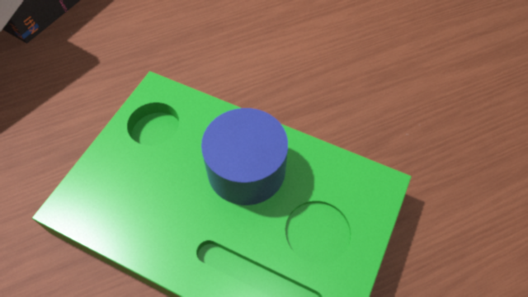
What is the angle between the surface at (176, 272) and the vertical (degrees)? 90
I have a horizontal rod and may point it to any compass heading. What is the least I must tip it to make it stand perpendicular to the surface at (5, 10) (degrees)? 0
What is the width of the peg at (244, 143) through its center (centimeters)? 5
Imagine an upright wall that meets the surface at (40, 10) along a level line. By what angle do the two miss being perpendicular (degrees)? 90
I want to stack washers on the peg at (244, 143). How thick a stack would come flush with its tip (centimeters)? 3
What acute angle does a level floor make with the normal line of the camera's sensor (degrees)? 59
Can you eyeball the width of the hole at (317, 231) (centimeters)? 4
